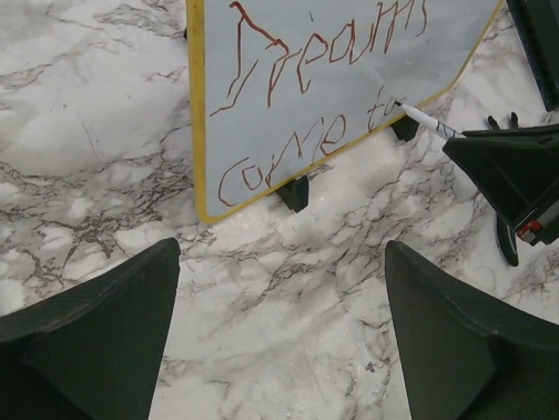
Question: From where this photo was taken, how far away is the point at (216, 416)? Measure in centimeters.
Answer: I'd estimate 30 centimeters.

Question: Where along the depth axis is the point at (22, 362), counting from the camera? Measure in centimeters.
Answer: Estimated at 7 centimeters.

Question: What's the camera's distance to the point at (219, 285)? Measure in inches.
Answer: About 13 inches.

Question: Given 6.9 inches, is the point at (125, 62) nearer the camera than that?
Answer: No

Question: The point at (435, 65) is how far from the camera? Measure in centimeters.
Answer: It's about 36 centimeters away.

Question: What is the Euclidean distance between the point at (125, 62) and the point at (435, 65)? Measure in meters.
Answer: Approximately 0.25 meters.

